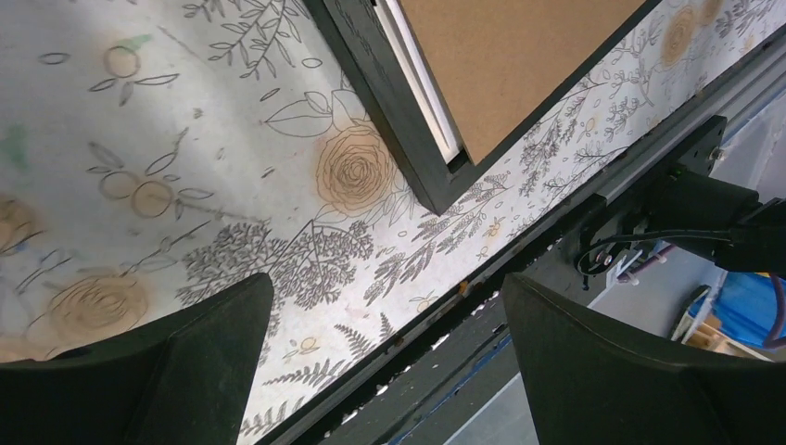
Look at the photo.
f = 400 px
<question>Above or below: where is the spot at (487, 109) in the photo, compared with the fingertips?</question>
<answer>above</answer>
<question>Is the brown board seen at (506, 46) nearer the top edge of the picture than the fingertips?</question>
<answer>yes</answer>
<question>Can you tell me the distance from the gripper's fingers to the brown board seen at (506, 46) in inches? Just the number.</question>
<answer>4.4</answer>
